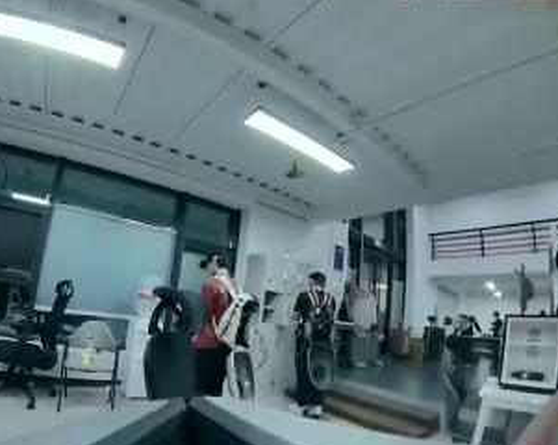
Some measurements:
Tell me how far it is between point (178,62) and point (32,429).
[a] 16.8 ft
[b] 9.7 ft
b
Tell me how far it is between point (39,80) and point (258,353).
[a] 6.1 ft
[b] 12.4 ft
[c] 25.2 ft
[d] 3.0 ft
b
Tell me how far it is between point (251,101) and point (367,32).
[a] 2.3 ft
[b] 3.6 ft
b
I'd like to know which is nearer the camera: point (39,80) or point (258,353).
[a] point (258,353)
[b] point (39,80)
b
